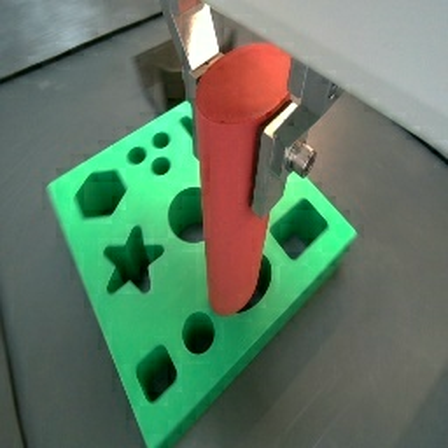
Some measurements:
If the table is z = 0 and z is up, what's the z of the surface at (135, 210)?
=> 4.9cm
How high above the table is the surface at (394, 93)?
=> 23.5cm
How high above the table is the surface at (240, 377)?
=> 0.0cm
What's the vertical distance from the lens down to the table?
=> 27.4cm
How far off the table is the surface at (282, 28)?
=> 23.6cm
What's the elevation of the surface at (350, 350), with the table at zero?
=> 0.0cm
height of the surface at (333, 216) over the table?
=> 4.9cm
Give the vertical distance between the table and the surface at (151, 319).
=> 4.9cm
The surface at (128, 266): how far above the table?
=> 2.2cm
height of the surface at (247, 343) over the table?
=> 4.9cm
